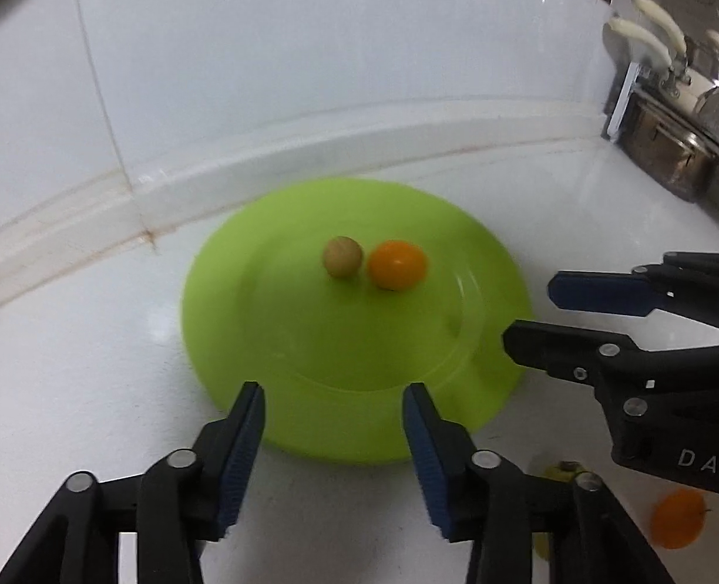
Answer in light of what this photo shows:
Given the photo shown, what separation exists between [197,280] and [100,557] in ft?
0.604

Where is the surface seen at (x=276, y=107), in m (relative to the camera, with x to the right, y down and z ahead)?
(-0.065, -0.151, 0.261)

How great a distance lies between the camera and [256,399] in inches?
4.29

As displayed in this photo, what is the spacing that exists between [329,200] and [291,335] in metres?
0.120

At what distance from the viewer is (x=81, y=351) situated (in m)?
0.191

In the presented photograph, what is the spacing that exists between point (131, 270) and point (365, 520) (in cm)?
23.9

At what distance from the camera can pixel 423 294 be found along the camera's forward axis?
0.768ft

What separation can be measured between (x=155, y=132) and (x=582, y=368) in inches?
11.57

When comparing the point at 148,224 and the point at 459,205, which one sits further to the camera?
the point at 459,205

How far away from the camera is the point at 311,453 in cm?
15.2

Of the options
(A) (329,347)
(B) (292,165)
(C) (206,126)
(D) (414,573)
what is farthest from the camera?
(B) (292,165)

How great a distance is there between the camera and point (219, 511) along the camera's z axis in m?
0.065

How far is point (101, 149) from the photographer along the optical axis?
0.669ft

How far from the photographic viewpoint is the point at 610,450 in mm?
172

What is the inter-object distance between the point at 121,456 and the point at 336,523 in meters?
0.123

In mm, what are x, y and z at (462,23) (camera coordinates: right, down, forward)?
(104, -259, 269)

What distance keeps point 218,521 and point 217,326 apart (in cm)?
14.6

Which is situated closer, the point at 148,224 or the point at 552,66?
the point at 148,224

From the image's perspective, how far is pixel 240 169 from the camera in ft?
0.891

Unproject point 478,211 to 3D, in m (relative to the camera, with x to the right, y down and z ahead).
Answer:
(0.108, -0.072, 0.308)

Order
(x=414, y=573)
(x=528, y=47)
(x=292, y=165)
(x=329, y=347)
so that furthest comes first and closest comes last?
1. (x=528, y=47)
2. (x=292, y=165)
3. (x=329, y=347)
4. (x=414, y=573)

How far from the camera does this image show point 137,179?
0.238 m

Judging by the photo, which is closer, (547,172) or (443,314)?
(443,314)
